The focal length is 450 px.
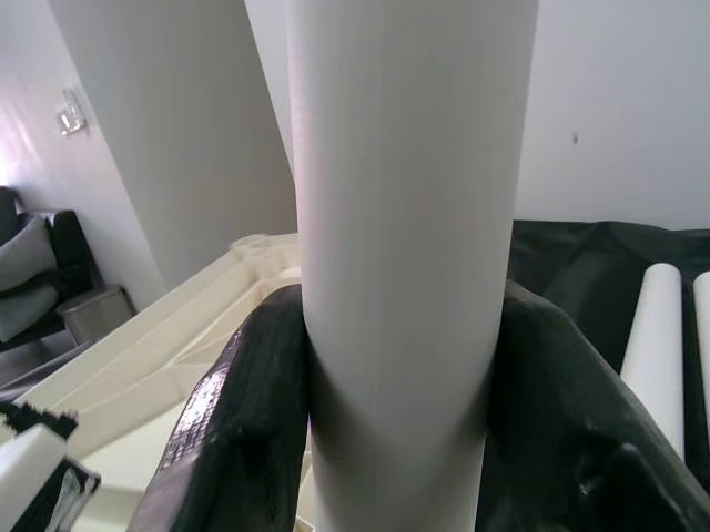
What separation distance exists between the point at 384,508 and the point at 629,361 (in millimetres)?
248

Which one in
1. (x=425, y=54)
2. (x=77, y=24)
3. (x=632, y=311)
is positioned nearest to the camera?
(x=425, y=54)

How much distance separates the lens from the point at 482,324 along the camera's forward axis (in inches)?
2.63

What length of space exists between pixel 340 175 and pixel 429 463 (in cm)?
4.7

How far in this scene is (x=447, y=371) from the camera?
0.066 metres

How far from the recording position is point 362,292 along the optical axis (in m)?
0.063

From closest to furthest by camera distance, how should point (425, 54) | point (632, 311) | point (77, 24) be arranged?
point (425, 54), point (632, 311), point (77, 24)

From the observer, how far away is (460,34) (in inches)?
2.17

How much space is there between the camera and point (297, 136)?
67 mm

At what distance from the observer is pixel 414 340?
0.208 ft

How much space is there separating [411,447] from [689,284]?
0.383 metres

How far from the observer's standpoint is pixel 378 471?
0.071 metres

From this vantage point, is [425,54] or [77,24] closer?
[425,54]

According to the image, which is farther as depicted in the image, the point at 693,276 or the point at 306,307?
the point at 693,276

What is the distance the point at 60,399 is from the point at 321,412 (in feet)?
1.125

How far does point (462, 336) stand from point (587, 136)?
516 millimetres

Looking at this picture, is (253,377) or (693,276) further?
(693,276)

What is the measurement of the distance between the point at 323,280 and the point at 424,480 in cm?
3.6

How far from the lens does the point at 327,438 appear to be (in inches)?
2.96

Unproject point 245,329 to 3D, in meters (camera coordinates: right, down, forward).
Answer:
(-0.018, 0.011, 0.071)

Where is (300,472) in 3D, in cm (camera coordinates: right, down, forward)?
(-0.8, 3.2, 6.8)

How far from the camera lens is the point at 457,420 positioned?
2.74 inches

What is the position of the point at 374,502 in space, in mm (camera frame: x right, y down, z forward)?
(3, 40, 74)
